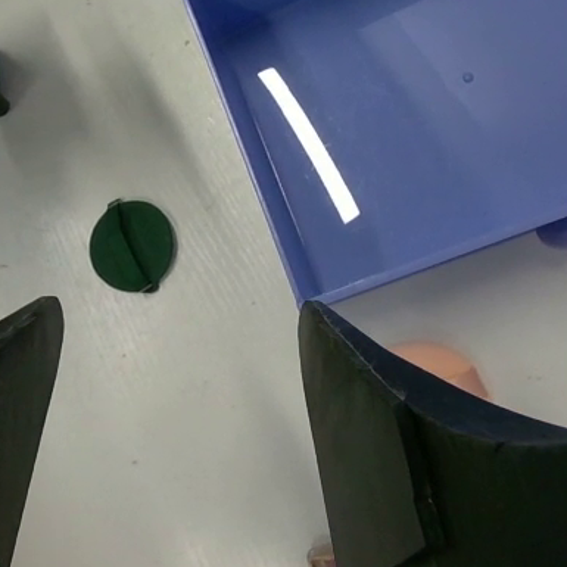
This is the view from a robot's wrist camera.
gripper to the dark green round compact seen at (133, 243): go left or go right?
=> Left
In this picture, how far from the camera is the dark green round compact seen at (133, 243)? Measure in inches. Round it.
=> 13 inches
